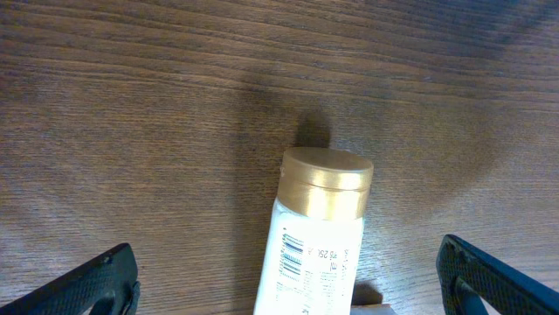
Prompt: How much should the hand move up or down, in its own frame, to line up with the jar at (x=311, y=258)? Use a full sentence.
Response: The gripper's vertical error to the jar, expressed in its own frame, is 36 mm down.

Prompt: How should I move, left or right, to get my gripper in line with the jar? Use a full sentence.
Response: With respect to the fingers, the jar is located on the right.

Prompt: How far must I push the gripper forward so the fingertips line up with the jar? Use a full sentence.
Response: In the gripper's forward direction, the gap from the tips to the jar measures 35 mm.

